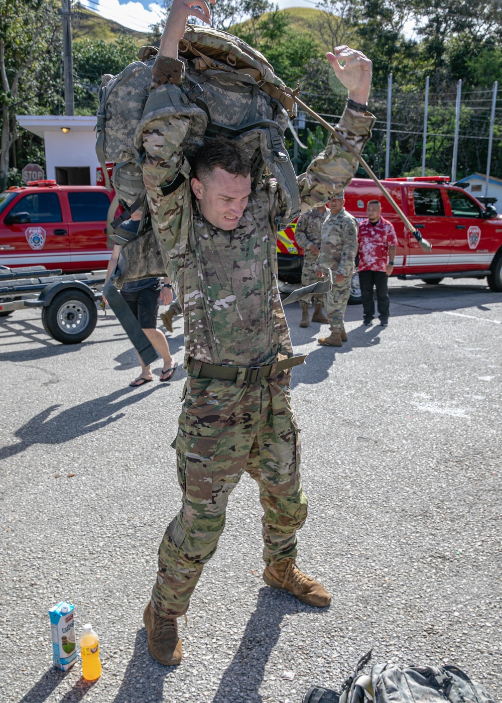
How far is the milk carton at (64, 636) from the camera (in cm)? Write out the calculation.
Edge pixels: (60, 602), (65, 670)
Actual size ≈ 28.0 cm
Size in the image = √((65 - 60)² + (670 - 602)²) = 68 px
Focal length ≈ 600 px
Depth = focal length × actual size / size in the image = 600 × 28.0 / 68 = 247.1 cm
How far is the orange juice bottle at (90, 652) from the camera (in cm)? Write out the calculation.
Edge pixels: (87, 623), (93, 680)
Actual size ≈ 23.1 cm
Size in the image = √((93 - 87)² + (680 - 623)²) = 57 px
Depth = focal length × actual size / size in the image = 600 × 23.1 / 57 = 243.2 cm
